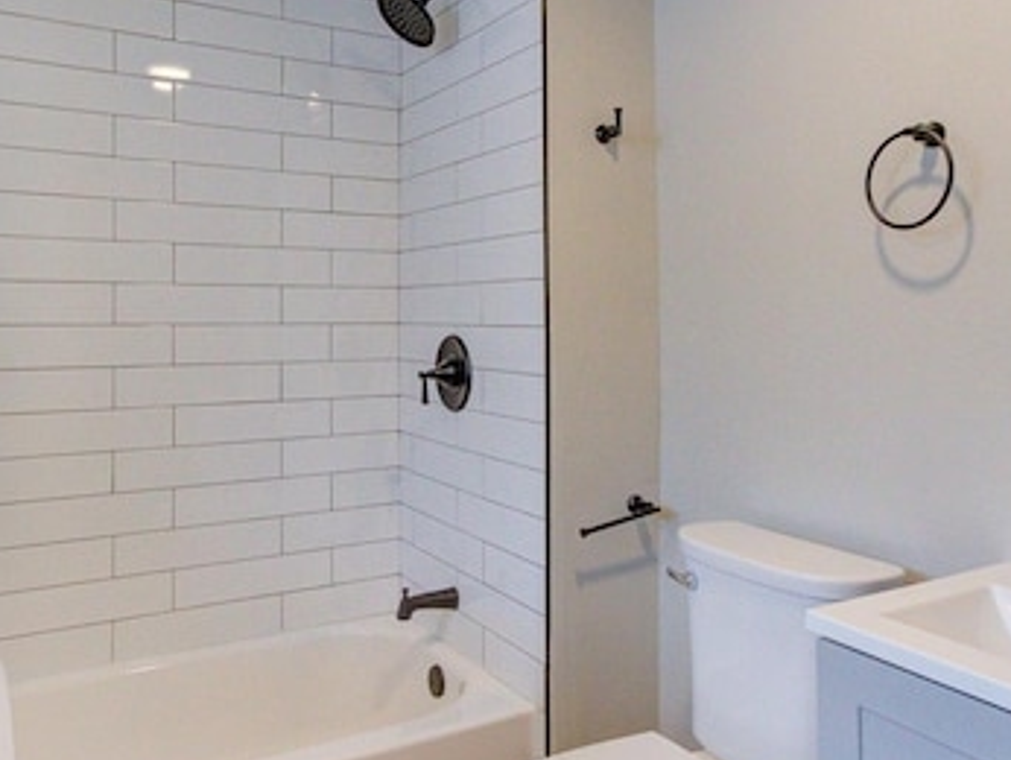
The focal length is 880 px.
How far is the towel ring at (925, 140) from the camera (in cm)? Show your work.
Edge pixels: (912, 123), (912, 232)
Real size ≈ 18.1 cm
Apparent size = 232 - 123 = 109 px
Depth = focal length * real size / apparent size = 880 * 18.1 / 109 = 146.1 cm
